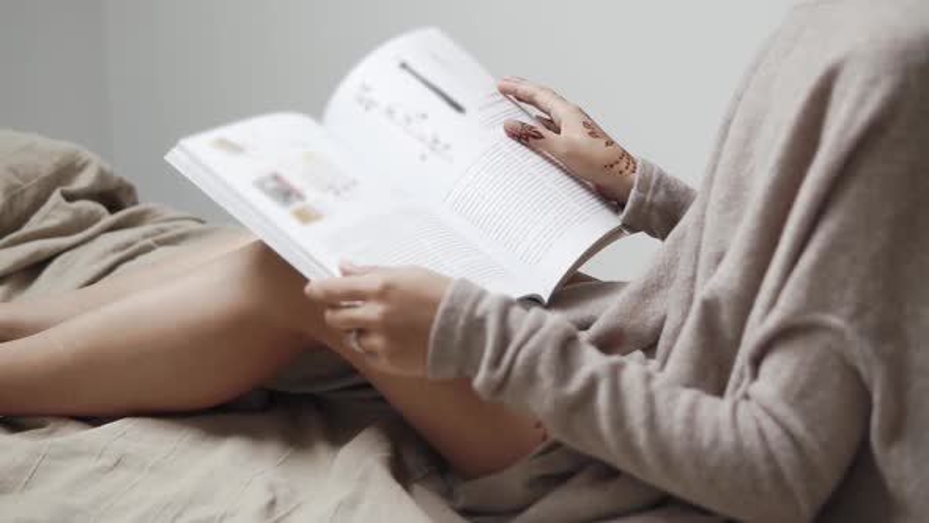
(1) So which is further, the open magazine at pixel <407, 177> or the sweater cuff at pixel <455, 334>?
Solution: The farther one is the open magazine.
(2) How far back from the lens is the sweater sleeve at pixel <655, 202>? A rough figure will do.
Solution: About 5 feet from the camera.
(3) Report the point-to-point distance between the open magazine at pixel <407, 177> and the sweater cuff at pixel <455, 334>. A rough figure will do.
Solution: ~1 foot
